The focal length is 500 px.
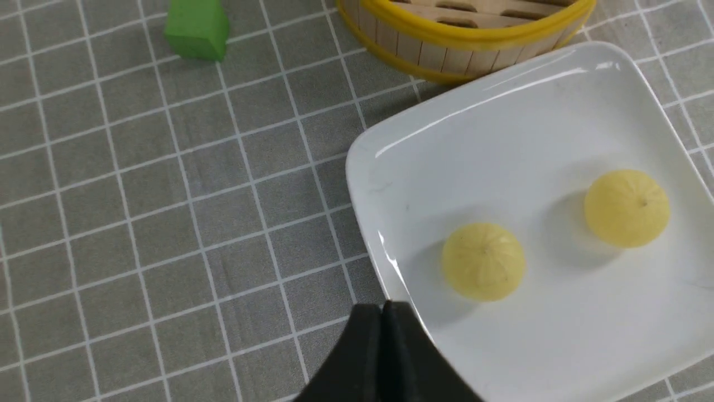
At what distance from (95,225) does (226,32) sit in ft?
0.606

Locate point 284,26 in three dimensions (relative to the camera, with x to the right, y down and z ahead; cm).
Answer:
(-6.3, -15.1, 42.2)

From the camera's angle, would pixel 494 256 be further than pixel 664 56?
No

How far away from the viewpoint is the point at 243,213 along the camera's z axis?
1.274 ft

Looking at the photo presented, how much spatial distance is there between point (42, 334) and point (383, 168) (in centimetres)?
27.9

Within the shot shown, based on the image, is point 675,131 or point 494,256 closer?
point 494,256

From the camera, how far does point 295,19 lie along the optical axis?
423 millimetres

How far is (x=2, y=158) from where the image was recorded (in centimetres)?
40.2

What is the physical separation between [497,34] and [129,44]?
0.297 metres

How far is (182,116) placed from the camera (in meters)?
0.407

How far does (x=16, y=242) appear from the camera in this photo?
38.7 centimetres

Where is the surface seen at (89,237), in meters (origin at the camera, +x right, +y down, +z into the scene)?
(-0.207, 0.023, 0.387)

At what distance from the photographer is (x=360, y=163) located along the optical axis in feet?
1.214

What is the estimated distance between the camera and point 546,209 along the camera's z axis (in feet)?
1.240

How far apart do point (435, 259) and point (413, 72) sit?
14.8 centimetres

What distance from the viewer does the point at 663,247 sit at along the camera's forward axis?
14.55 inches

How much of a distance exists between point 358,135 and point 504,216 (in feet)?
0.422

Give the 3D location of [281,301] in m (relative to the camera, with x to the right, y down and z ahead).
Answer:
(-0.058, 0.070, 0.373)

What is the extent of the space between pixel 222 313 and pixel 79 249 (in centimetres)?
12.2

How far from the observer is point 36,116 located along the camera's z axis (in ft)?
1.344
